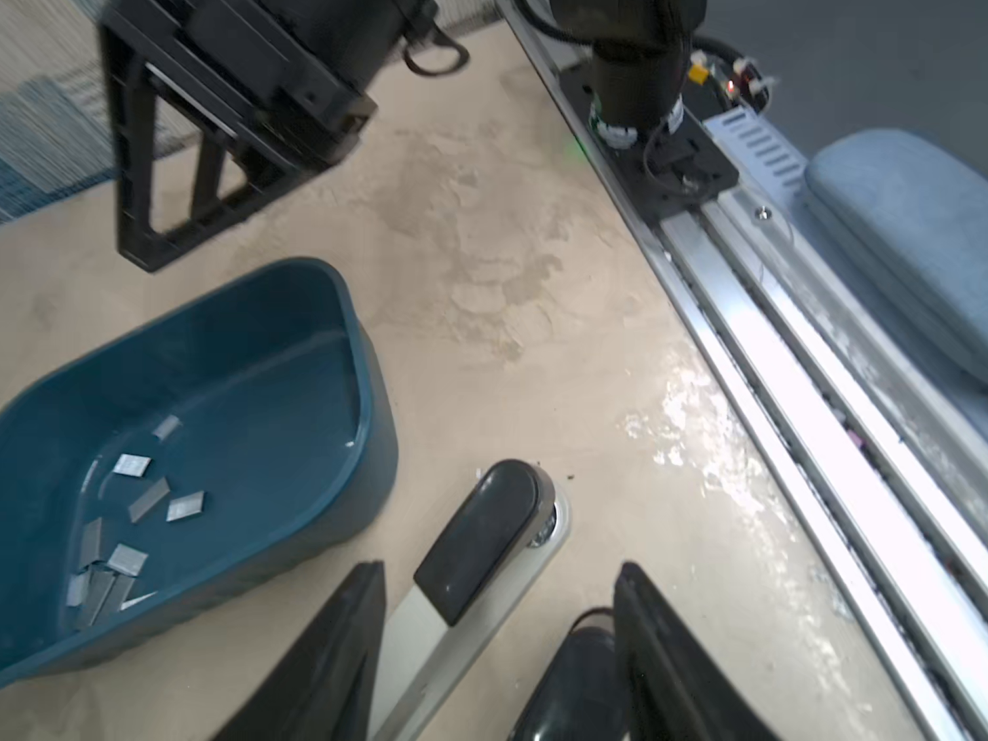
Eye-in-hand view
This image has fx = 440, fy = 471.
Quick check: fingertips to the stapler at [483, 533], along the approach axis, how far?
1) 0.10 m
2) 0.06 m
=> 2
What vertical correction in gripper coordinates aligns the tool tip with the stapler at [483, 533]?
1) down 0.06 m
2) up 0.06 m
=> 1
